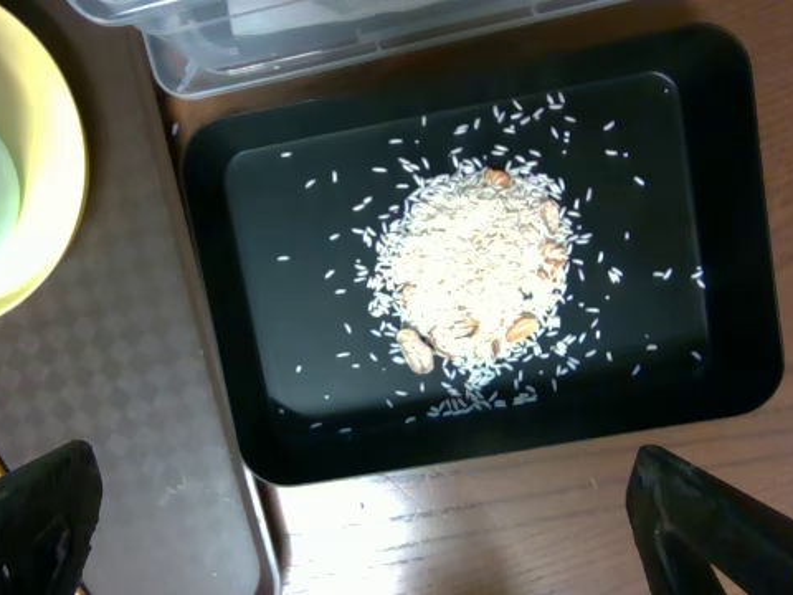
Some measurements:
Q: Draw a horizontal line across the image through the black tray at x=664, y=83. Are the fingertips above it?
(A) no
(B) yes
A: (A) no
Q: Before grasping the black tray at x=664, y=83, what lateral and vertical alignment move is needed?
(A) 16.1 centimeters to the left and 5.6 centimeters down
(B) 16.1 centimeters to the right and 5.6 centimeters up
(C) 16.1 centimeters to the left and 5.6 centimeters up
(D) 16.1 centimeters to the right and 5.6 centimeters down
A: (B) 16.1 centimeters to the right and 5.6 centimeters up
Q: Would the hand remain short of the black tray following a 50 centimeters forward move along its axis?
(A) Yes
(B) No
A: (B) No
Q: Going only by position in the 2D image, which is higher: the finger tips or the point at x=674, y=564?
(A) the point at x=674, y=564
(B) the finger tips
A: (B) the finger tips
